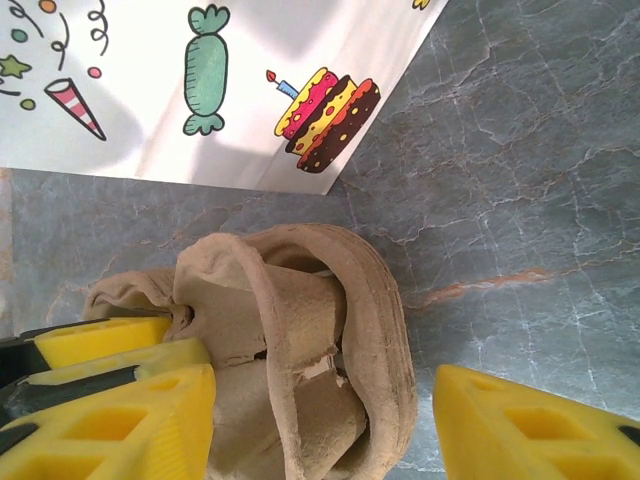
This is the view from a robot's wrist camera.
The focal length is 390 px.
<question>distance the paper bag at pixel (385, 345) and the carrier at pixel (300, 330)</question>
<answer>~30 mm</answer>
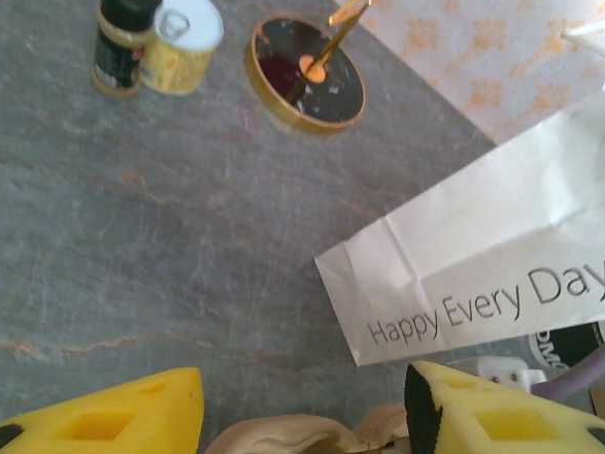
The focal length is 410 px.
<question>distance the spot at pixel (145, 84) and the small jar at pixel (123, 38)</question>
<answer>~79 mm</answer>
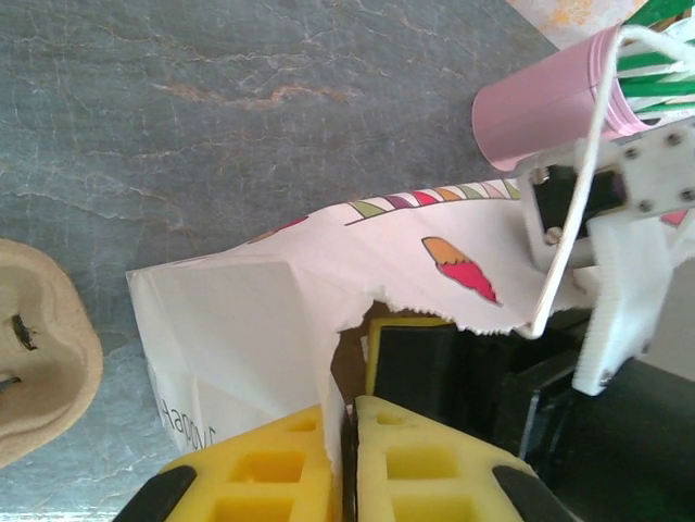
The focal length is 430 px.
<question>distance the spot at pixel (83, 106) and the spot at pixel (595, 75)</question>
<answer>~414 mm</answer>
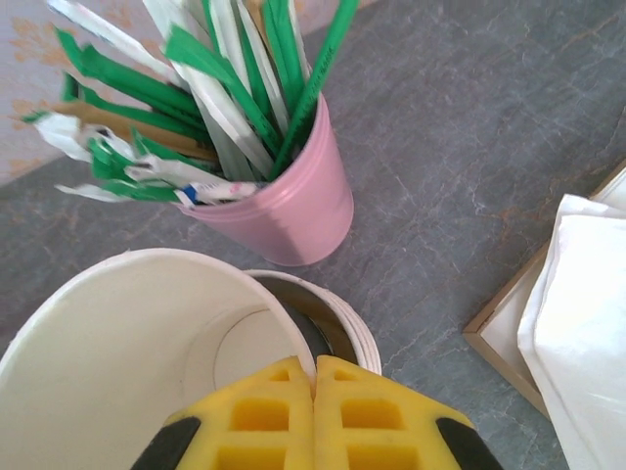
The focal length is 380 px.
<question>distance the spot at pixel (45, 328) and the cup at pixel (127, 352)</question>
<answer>~32 mm</answer>
